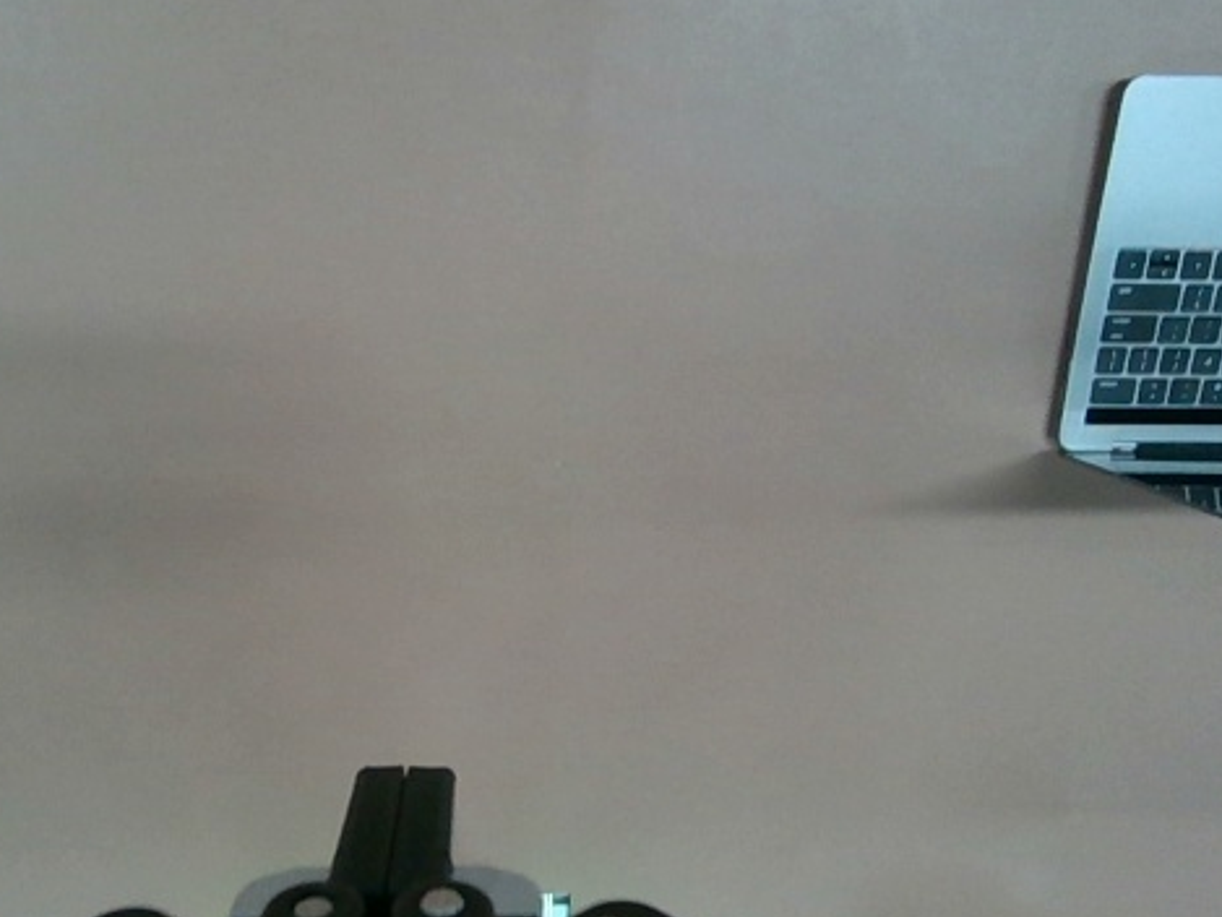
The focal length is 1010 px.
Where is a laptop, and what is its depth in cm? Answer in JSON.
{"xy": [1176, 405], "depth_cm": 59.1}
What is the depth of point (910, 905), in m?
0.701
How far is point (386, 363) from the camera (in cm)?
58.5
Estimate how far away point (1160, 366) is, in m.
0.584
